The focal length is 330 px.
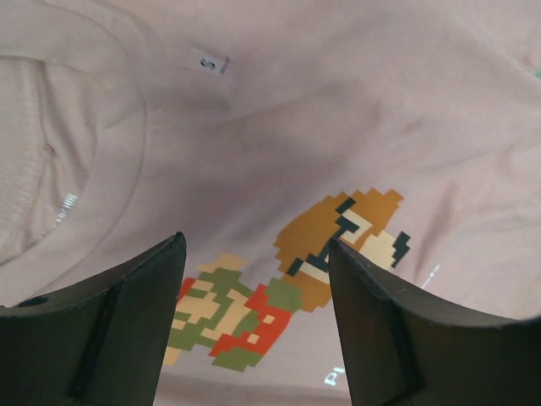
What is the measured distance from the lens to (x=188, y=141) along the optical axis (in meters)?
0.179

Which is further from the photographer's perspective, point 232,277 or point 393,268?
point 393,268

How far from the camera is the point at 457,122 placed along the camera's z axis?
0.225 meters

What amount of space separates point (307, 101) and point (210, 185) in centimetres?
7.4

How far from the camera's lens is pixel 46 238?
17.6cm

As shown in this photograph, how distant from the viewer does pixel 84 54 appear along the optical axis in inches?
5.95

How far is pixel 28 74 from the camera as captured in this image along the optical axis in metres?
0.148

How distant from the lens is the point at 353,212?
0.746 feet

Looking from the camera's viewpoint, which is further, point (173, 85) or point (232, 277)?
point (232, 277)

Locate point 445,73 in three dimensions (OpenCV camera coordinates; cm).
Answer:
(11.3, -8.4, 20.9)

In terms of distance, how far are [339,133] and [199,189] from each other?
0.299 ft

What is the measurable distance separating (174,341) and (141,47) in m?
0.181

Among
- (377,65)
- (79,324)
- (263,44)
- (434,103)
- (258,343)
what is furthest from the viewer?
(258,343)

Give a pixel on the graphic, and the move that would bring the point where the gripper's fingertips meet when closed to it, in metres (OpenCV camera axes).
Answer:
(296,280), offset (0.025, 0.036, 0.085)

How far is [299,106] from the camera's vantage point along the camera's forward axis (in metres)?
0.190

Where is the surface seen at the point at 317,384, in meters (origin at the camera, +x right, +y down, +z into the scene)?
(0.042, 0.156, 0.287)

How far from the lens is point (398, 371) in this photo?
0.228 feet
